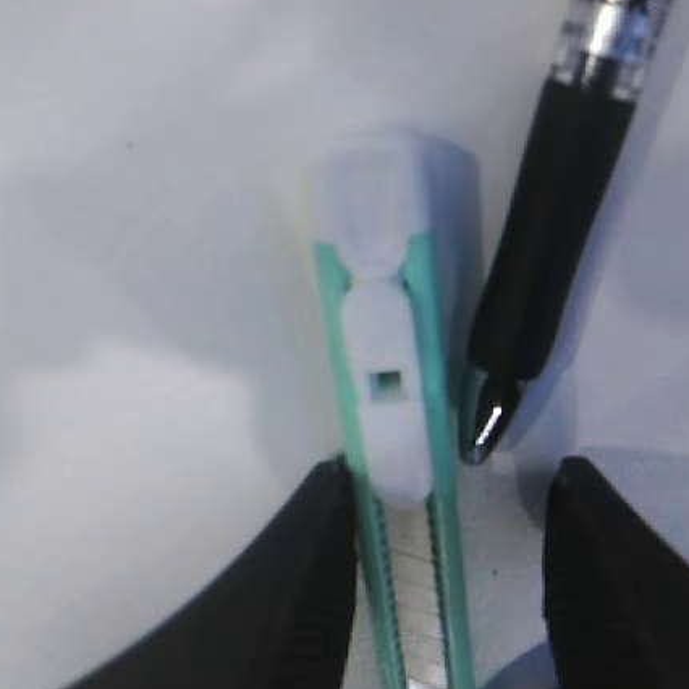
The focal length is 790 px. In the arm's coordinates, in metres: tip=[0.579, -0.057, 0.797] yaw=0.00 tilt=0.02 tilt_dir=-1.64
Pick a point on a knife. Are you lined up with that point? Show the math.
Knife: at (395, 494)
Where the gripper would land: (445, 483)
Offset right in the picture ≈ -0.007 m
Offset up in the picture ≈ 0.005 m
Picture right, in the arm's axes = (cos(yaw), sin(yaw)) = (cos(0.00), sin(0.00)) = (1.000, 0.000)
Picture up, in the arm's axes = (-sin(yaw), cos(yaw)) = (0.000, 1.000)
Move = offset right × picture right + offset up × picture up = -0.007 × (1.000, 0.000) + 0.005 × (0.000, 1.000) = (-0.007, 0.005) m
Goal = tip + move = (0.579, -0.057) + (-0.007, 0.005) = (0.572, -0.052) m
Distance to move = √((-0.007)² + 0.005²) = 0.009 m
Lined up (within 0.02 m)? 0.009 < 0.02, so yes
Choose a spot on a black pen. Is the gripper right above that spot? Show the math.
Black pen: at (557, 236)
Where the gripper would land: (445, 483)
Offset right in the picture ≈ 0.014 m
Offset up in the picture ≈ 0.040 m
Picture right, in the arm's axes = (cos(yaw), sin(yaw)) = (cos(0.00), sin(0.00)) = (1.000, 0.000)
Picture up, in the arm's axes = (-sin(yaw), cos(yaw)) = (0.000, 1.000)
Move = offset right × picture right + offset up × picture up = 0.014 × (1.000, 0.000) + 0.040 × (0.000, 1.000) = (0.014, 0.040) m
Goal = tip + move = (0.579, -0.057) + (0.014, 0.040) = (0.593, -0.017) m
Distance to move = √(0.014² + 0.040²) = 0.042 m
Lined up (within 0.02 m)? 0.042 ≥ 0.02, so no
